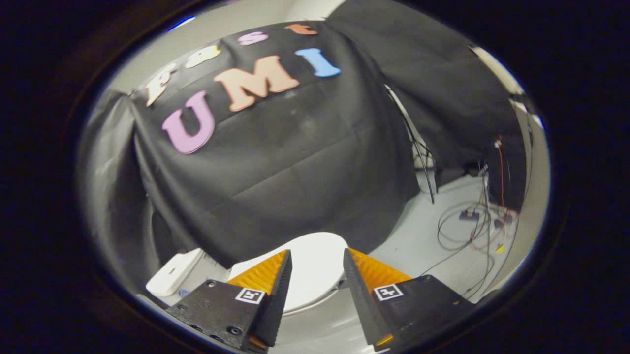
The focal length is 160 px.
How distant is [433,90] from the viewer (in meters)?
0.436

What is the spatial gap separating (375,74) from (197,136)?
0.946 m

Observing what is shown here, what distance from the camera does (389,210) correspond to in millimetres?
684

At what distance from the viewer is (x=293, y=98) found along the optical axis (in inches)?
22.73

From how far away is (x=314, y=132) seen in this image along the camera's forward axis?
0.598 metres

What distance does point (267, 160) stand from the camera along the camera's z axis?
57.8 cm

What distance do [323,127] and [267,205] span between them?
1.376 feet

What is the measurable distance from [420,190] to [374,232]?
0.392m

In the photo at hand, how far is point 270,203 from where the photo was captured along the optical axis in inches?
23.39

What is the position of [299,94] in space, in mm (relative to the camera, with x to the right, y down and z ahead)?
(-88, -424, 580)

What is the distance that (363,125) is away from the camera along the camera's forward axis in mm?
618

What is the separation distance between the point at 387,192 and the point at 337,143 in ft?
1.115

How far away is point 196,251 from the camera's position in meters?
0.323

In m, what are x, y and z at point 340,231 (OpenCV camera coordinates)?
(0.092, 0.253, 0.650)

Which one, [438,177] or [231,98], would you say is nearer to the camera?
[231,98]

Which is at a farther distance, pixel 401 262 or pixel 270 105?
pixel 270 105

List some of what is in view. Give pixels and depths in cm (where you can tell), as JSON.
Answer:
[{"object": "black cloth wall", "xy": [275, 162], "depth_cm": 58.3}, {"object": "thin black stand leg", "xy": [420, 157]}, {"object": "toilet", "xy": [173, 276]}]

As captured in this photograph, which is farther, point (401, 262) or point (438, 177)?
point (438, 177)
